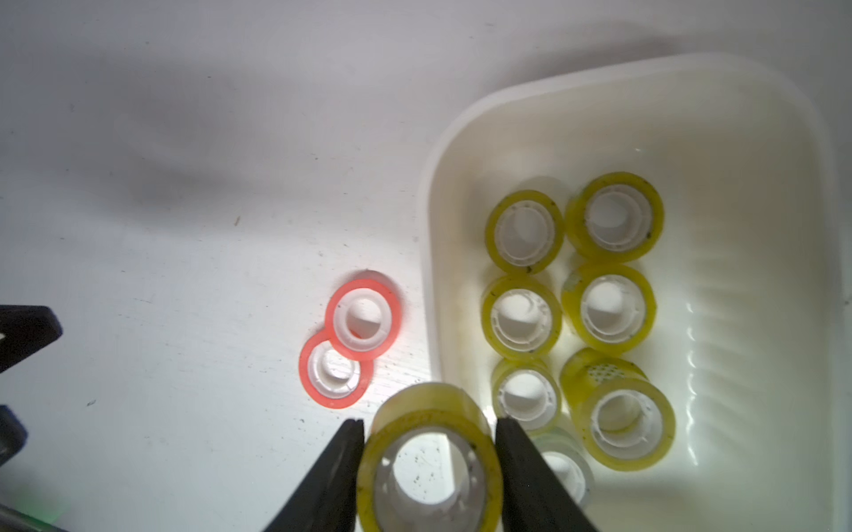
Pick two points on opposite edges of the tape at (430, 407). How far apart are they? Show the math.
Physical span ≈ 3.3 cm
Edge pixels: (362, 457), (497, 457)
Span in pixels = 497 − 362 = 135 px
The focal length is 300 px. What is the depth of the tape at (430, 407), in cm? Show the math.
Depth = focal length × physical span / span in pixels = 300 × 3.3 / 135 = 7.3 cm
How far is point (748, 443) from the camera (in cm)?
15.2
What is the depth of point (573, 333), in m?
0.20
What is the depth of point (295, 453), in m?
0.23
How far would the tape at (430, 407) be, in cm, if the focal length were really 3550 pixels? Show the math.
Depth = focal length × physical span / span in pixels = 3550 × 3.3 / 135 = 86.8 cm
